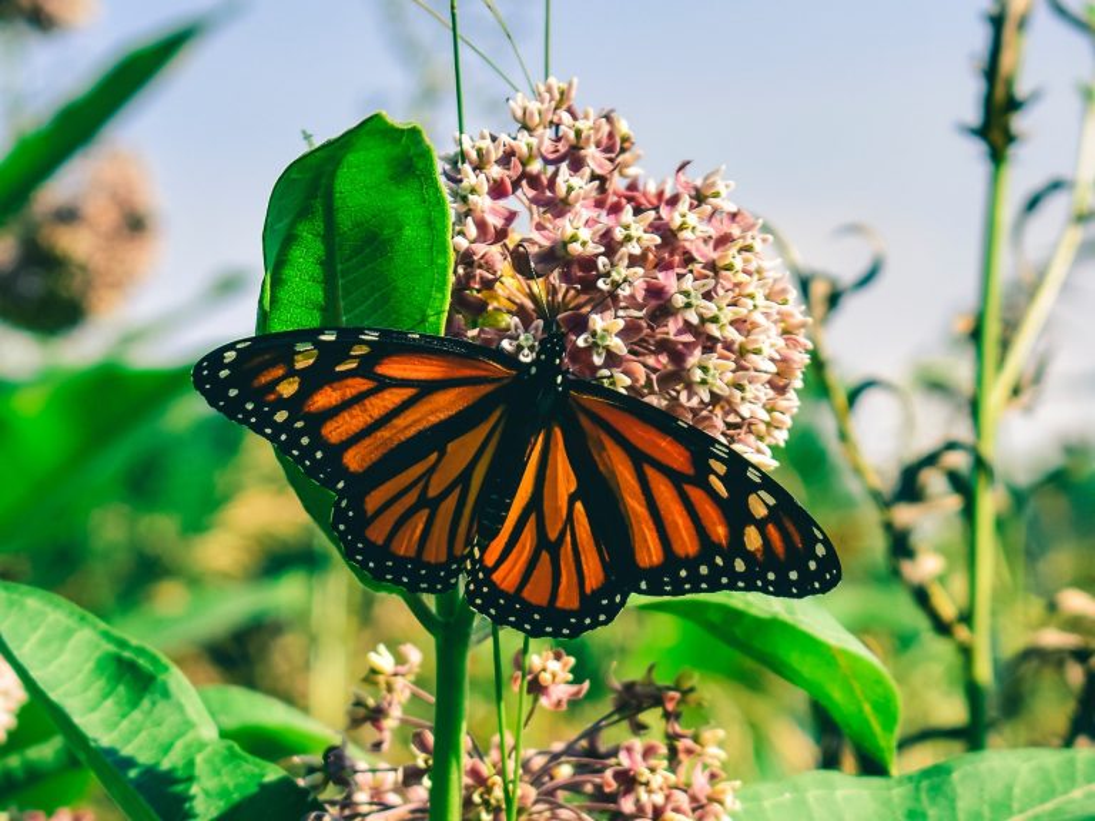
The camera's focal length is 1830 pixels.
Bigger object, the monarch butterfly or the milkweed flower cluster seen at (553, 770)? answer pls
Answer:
The monarch butterfly
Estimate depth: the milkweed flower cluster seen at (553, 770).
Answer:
~28.2 cm
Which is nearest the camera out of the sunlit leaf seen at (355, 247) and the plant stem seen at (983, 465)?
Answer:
The sunlit leaf
